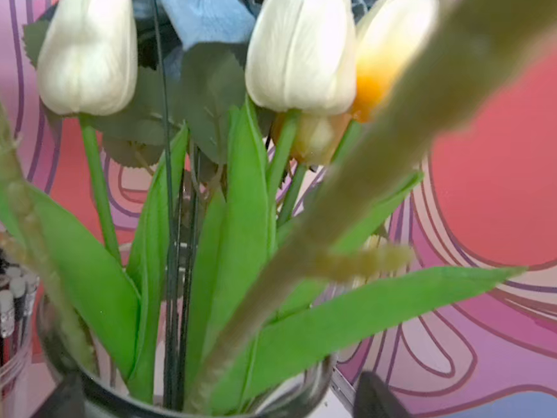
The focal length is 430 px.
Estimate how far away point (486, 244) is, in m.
0.399
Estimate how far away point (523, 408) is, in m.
0.351
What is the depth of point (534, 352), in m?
0.348
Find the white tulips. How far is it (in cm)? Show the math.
Location: (88, 43)
Endpoints: (42, 42), (136, 42)
Size in the image = 136 − 42 = 94 px
True size ≈ 3.0 cm
Distance = focal length × true size / size in the image = 430 × 3.0 / 94 = 13.7 cm
